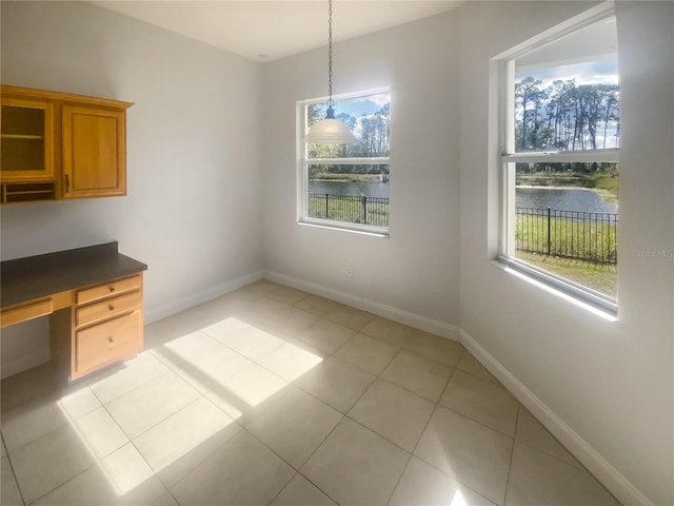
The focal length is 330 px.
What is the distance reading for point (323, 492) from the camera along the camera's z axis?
165 centimetres

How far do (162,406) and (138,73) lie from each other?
9.79 ft

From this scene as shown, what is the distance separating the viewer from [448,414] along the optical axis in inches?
85.4

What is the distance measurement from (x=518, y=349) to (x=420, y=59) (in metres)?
2.66

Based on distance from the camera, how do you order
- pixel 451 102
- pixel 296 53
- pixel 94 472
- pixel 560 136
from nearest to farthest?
pixel 94 472
pixel 560 136
pixel 451 102
pixel 296 53

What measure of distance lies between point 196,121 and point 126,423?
9.84 feet

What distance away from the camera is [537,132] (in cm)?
224

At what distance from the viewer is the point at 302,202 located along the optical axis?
4.33 meters

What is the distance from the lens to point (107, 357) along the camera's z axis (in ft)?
8.26

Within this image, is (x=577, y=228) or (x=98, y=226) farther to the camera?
(x=98, y=226)

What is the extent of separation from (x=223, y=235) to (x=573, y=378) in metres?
3.73

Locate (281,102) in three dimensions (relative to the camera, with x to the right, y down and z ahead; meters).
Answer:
(-0.72, -1.94, 4.21)

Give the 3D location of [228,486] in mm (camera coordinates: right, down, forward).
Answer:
(-560, 1199, 1671)

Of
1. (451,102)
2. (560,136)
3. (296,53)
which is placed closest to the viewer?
(560,136)

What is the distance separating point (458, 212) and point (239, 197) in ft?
8.97

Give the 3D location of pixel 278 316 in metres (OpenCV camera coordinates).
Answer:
(-0.65, 0.71, 3.62)

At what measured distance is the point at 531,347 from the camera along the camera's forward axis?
2195 millimetres

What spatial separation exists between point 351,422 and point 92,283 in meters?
2.07

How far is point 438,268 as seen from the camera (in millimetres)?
3189

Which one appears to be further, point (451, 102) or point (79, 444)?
point (451, 102)

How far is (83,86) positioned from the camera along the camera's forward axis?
2.76 m

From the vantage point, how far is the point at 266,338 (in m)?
3.16
